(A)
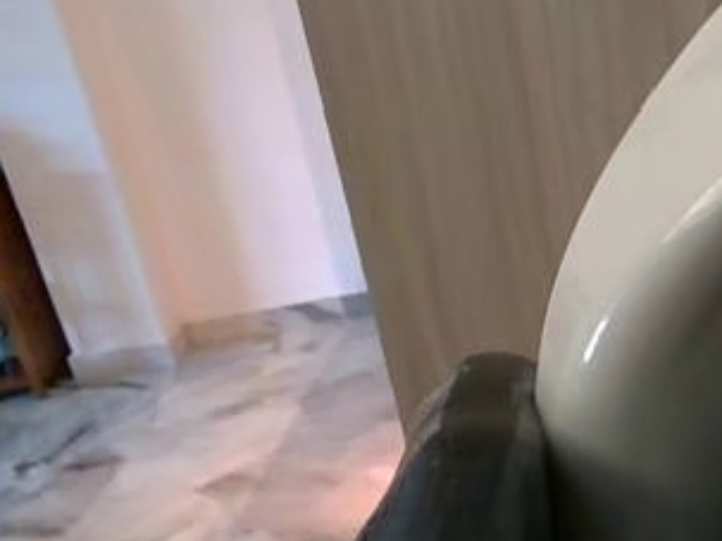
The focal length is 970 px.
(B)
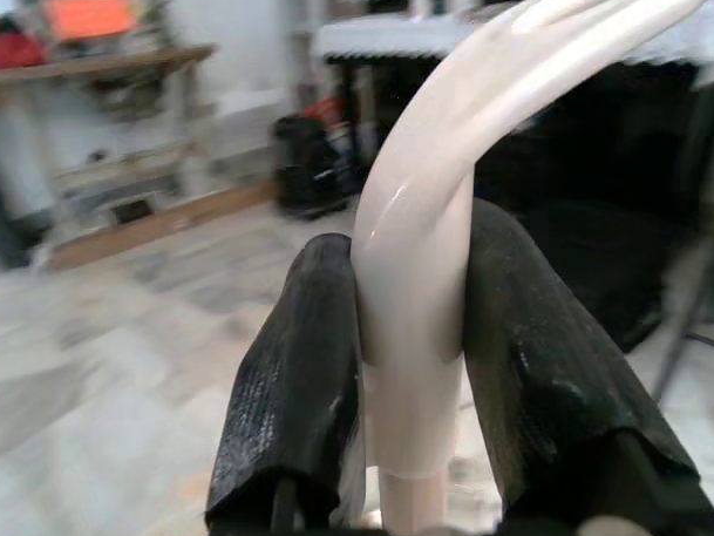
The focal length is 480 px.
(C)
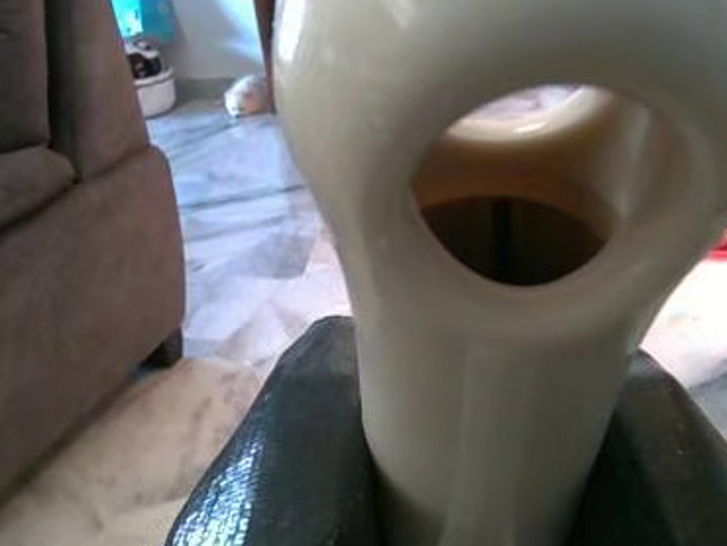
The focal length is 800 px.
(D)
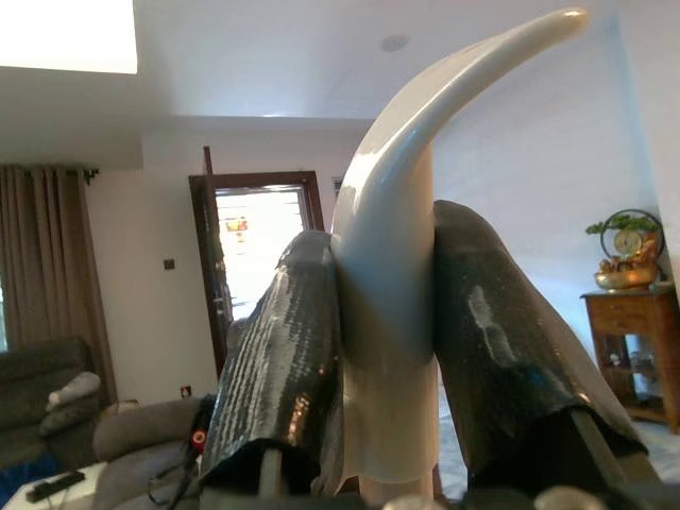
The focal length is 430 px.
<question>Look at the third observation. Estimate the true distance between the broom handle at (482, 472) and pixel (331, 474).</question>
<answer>1.3 cm</answer>
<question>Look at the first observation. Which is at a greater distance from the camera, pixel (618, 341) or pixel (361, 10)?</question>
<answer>pixel (361, 10)</answer>
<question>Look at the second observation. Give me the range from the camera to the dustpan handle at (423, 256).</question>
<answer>7.1 cm</answer>
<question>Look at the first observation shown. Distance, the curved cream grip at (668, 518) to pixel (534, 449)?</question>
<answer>1.2 cm</answer>
